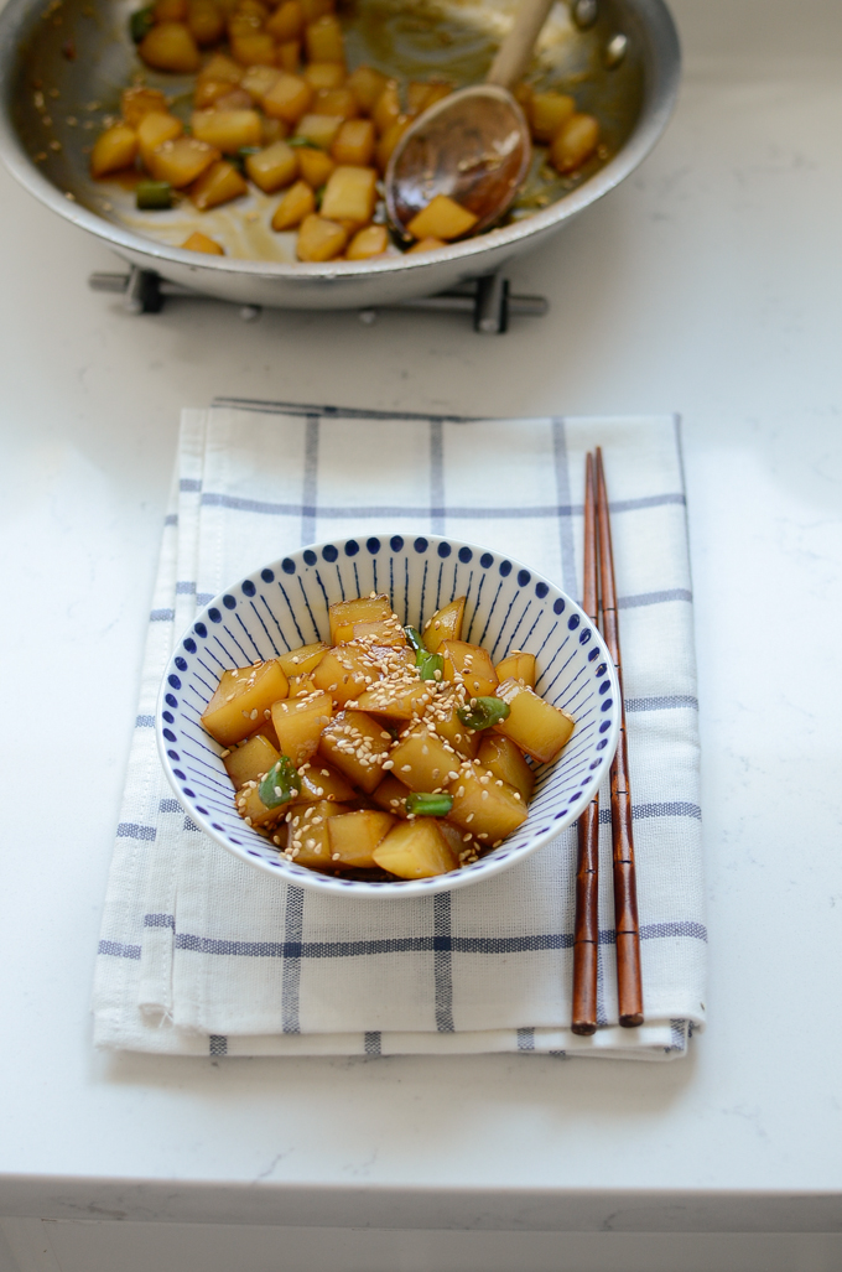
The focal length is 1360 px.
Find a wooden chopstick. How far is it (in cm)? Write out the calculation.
Position in the image: (587, 820)
Edge pixels: (587, 1029), (592, 460)
Size in the image = √((592 − 587)² + (1029 − 460)²) = 569 px
Actual size ≈ 16.3 cm
Depth = focal length × actual size ÷ size in the image = 1360 × 16.3 ÷ 569 = 39.0 cm
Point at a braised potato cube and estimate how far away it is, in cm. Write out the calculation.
Position in the image: (484, 804)
Edge pixels: (457, 778), (512, 831)
Size in the image = √((512 − 457)² + (831 − 778)²) = 76 px
Actual size ≈ 2.1 cm
Depth = focal length × actual size ÷ size in the image = 1360 × 2.1 ÷ 76 = 37.6 cm
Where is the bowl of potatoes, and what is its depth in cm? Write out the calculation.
Position in the image: (389, 715)
Edge pixels: (160, 731), (618, 700)
Size in the image = √((618 − 160)² + (731 − 700)²) = 459 px
Actual size ≈ 13.2 cm
Depth = focal length × actual size ÷ size in the image = 1360 × 13.2 ÷ 459 = 39.1 cm
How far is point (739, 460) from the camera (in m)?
0.505
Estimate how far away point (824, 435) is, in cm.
51.3
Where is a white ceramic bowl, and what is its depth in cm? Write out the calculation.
Position in the image: (416, 597)
Edge pixels: (160, 692), (611, 669)
Size in the image = √((611 − 160)² + (692 − 669)²) = 452 px
Actual size ≈ 13.4 cm
Depth = focal length × actual size ÷ size in the image = 1360 × 13.4 ÷ 452 = 40.3 cm
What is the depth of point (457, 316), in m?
0.539
